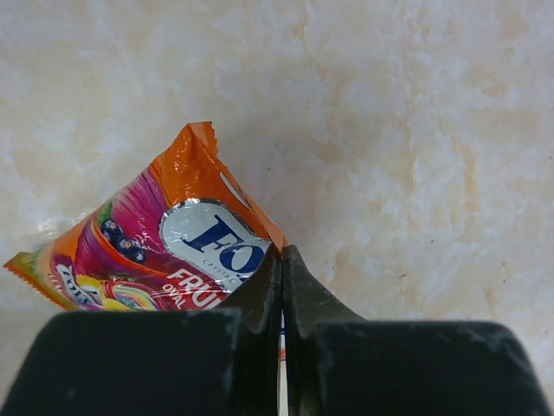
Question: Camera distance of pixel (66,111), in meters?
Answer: Around 0.196 m

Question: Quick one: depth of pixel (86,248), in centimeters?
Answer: Around 15.1 cm

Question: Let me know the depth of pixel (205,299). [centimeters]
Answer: Around 15.5 cm

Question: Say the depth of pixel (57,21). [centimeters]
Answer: Around 19.0 cm

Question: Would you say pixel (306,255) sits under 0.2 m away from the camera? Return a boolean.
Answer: False

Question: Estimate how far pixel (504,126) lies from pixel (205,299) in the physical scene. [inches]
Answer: Around 9.8 in

